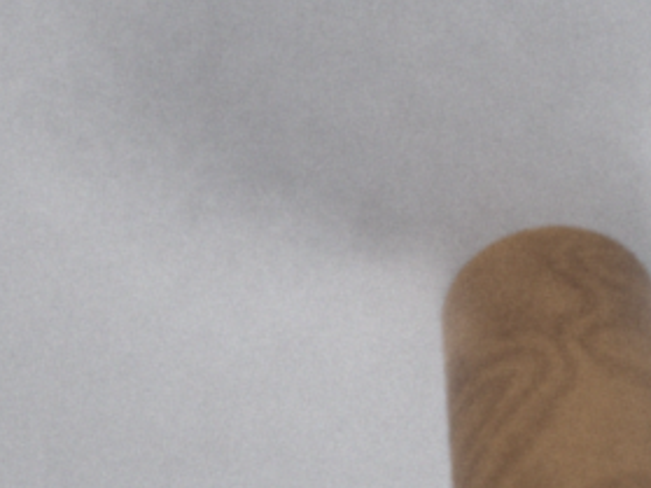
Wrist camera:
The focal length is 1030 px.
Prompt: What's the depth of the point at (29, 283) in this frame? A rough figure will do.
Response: Approximately 17 centimeters.

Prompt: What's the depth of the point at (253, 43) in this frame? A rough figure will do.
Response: Approximately 15 centimeters.

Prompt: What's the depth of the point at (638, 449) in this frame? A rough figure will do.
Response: Approximately 11 centimeters.

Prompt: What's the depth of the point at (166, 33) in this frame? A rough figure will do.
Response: Approximately 15 centimeters.

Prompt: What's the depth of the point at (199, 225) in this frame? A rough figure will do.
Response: Approximately 16 centimeters.

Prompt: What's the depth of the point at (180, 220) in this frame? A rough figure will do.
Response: Approximately 16 centimeters.

